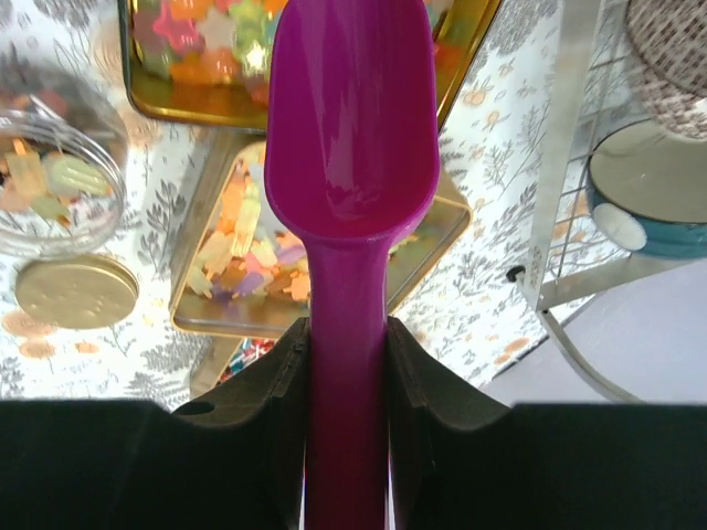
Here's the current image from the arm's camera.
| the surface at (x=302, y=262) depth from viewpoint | 0.38 metres |
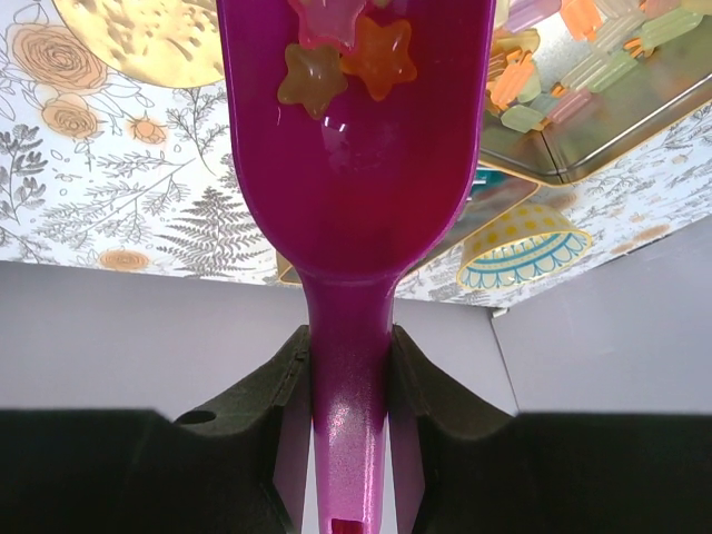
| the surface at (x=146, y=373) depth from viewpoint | 0.43 metres |
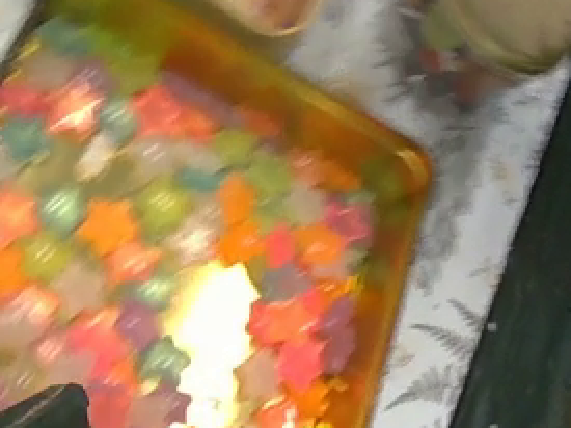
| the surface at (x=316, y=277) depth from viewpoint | 0.35 metres |
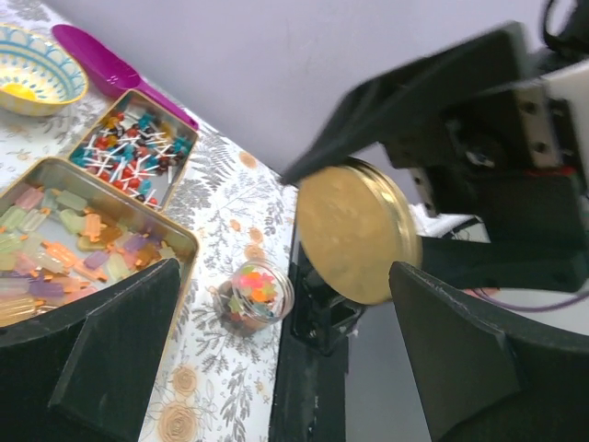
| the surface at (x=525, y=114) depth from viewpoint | 0.17 metres |
